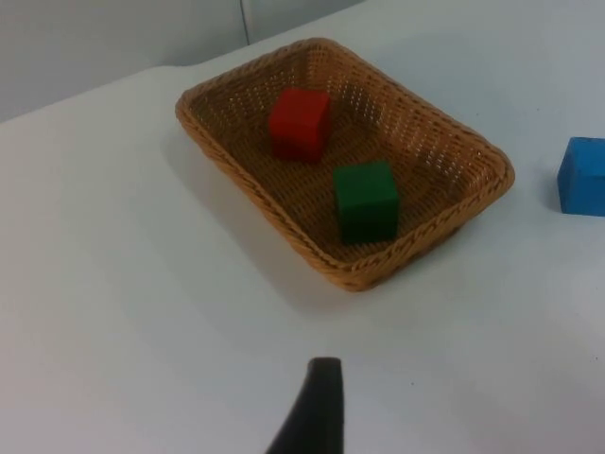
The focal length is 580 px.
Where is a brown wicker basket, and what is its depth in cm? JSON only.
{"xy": [450, 174], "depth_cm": 53.0}
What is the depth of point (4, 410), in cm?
44.1
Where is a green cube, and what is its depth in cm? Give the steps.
Location: (364, 186)
Edge pixels: (361, 164), (373, 241)
Size in pixels = √((373 − 361)² + (241 − 164)²) = 78 px
True size ≈ 6.7 cm
Depth = focal length × true size / size in pixels = 580 × 6.7 / 78 = 49.8 cm
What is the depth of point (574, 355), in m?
0.435
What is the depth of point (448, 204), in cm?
52.7
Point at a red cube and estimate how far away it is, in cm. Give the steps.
Location: (299, 120)
Edge pixels: (299, 89), (299, 160)
Size in pixels = 160 − 89 = 71 px
True size ≈ 6.9 cm
Depth = focal length × true size / size in pixels = 580 × 6.9 / 71 = 56.4 cm
